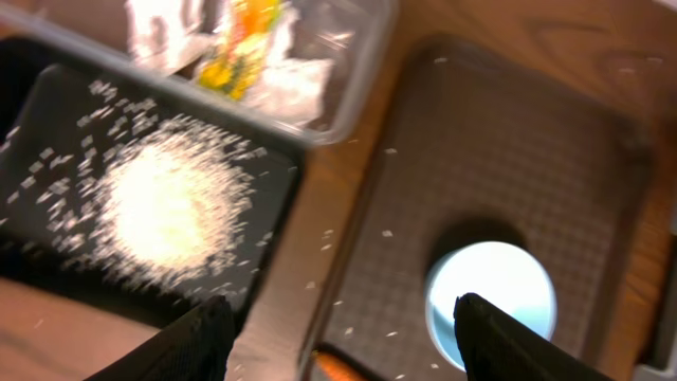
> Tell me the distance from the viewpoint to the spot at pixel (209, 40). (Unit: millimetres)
Roughly 318 millimetres from the viewpoint.
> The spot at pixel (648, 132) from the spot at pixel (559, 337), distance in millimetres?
Estimated: 261 millimetres.
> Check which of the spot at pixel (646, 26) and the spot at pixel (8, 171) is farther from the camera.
It would be the spot at pixel (646, 26).
